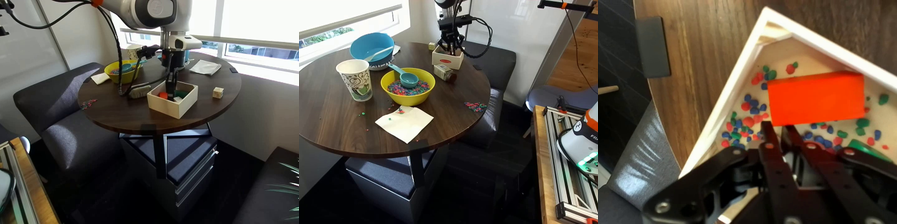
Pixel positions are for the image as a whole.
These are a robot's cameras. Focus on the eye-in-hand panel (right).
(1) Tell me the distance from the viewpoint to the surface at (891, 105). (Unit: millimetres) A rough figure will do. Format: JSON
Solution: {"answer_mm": 177}
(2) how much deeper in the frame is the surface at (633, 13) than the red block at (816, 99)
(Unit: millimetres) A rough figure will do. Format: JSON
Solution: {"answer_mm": 1092}
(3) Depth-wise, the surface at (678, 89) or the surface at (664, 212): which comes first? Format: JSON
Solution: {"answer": "surface at (664, 212)"}
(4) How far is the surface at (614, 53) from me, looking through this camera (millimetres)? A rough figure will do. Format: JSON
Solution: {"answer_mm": 1333}
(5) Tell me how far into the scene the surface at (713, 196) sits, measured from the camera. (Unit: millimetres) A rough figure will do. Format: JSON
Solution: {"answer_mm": 101}
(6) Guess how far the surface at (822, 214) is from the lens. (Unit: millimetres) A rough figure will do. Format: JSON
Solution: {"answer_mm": 84}
